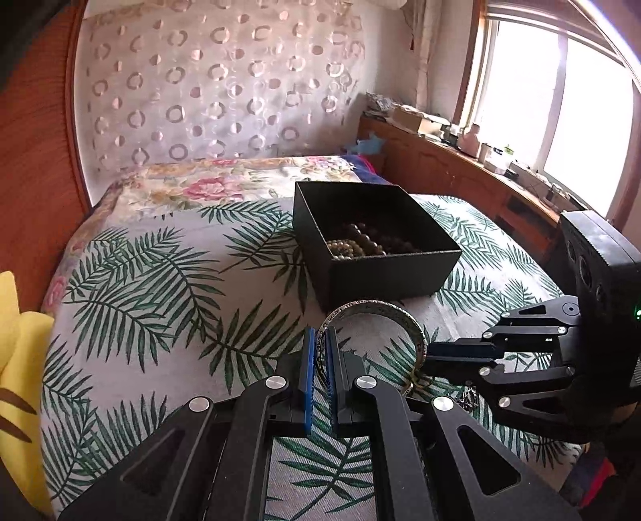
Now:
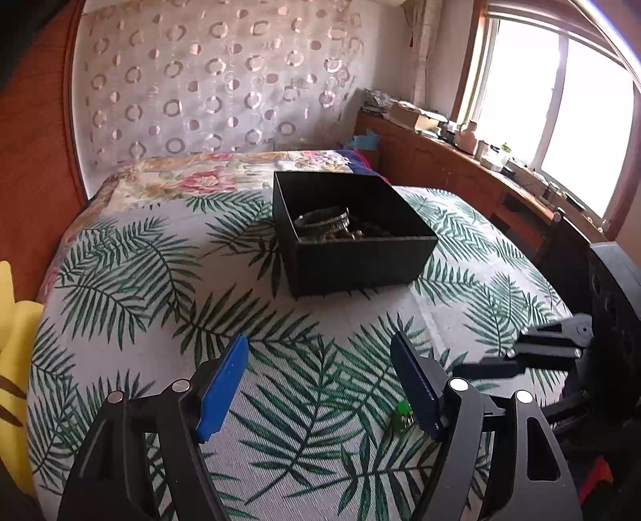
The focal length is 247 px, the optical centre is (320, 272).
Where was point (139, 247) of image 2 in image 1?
[154, 260]
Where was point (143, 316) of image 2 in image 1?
[165, 334]
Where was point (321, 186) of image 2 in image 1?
[342, 197]
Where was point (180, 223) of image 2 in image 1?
[196, 234]
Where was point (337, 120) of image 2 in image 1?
[340, 125]
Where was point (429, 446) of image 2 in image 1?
hidden
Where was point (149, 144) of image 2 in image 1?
[152, 151]
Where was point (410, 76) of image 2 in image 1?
[411, 79]
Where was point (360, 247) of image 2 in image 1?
[391, 262]
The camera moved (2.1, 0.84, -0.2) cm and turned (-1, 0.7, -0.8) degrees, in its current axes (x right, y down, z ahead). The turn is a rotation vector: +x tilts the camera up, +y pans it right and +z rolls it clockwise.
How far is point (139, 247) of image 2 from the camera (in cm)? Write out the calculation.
Match in image 1: (154, 260)
Lens distortion: too large to triangulate
Depth by eye ≈ 21.1 cm
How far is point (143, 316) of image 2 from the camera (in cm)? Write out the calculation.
Match in image 1: (165, 334)
Lens distortion: too large to triangulate
Depth by eye ≈ 15.8 cm
